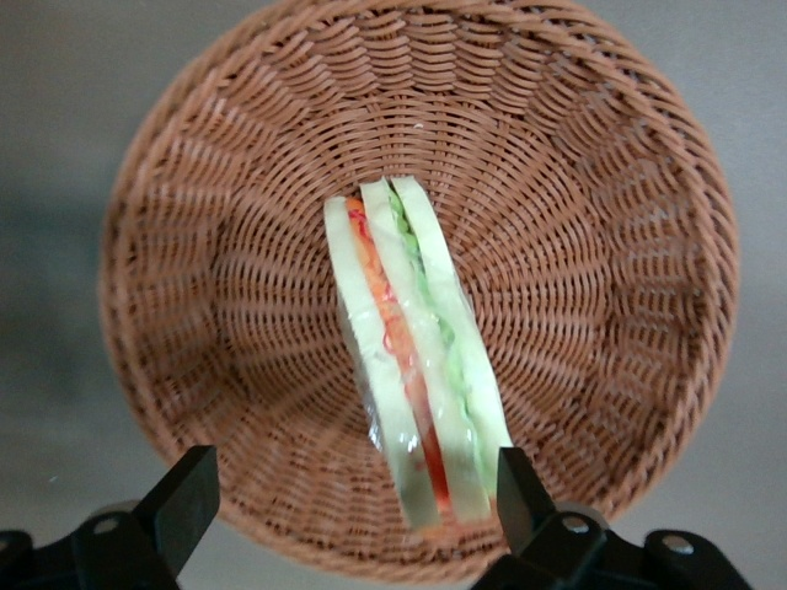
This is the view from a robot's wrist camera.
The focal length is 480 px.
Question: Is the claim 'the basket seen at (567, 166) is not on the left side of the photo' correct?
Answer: Yes.

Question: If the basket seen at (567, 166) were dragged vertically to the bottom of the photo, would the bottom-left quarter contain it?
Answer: No.

